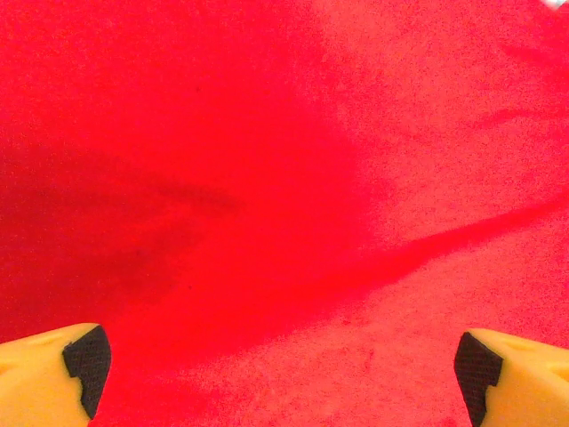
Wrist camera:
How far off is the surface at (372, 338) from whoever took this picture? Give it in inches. about 6.9 in
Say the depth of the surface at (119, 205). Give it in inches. about 5.1 in
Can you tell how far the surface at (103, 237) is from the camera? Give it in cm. about 12.4 cm
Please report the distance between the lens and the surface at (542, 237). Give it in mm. about 274 mm
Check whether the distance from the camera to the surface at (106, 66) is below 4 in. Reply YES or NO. NO
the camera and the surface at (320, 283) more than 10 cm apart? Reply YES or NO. YES
